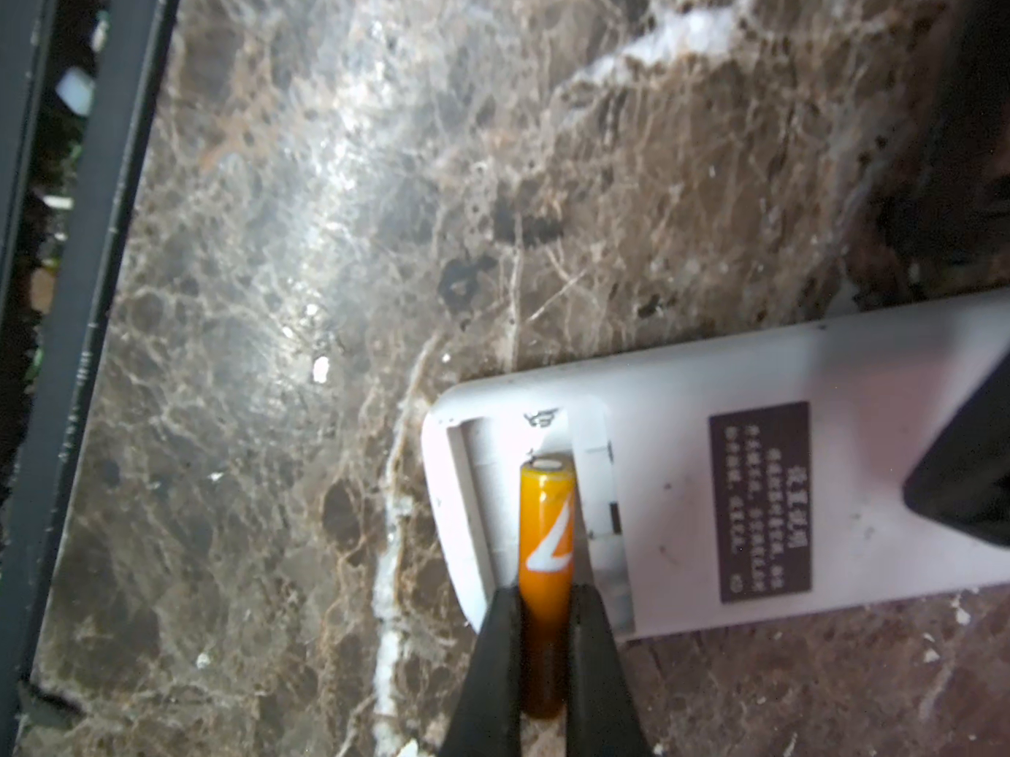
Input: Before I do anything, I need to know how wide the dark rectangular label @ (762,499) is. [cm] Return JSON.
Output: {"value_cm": 1.7}
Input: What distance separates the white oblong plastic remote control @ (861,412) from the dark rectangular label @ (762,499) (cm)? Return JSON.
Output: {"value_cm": 2.2}
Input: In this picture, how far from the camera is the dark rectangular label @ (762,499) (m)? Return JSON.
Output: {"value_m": 0.089}
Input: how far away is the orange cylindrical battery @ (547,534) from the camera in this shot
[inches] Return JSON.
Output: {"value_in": 3.4}
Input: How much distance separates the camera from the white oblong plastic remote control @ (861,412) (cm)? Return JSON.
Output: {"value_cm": 8.5}
